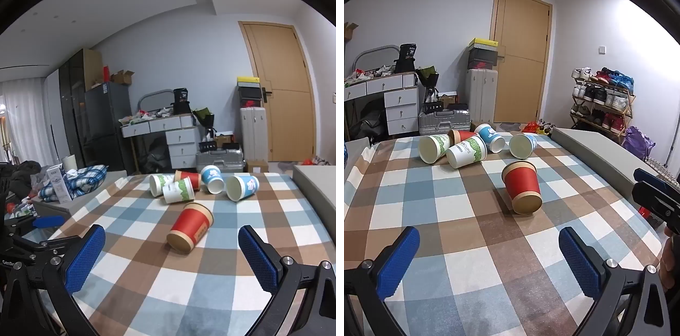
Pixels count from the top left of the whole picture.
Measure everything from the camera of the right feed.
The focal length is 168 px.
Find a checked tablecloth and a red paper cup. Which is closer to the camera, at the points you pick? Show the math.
Checked tablecloth: at (461, 240), depth ≈ 23.5 cm
Red paper cup: at (521, 187), depth ≈ 27.3 cm
Comparison: 23.5 < 27.3
Closer: checked tablecloth
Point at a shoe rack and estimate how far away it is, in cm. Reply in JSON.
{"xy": [608, 106], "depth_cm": 107.3}
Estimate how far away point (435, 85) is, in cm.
155.5
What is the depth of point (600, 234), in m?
0.255
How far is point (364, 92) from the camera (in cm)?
109.7
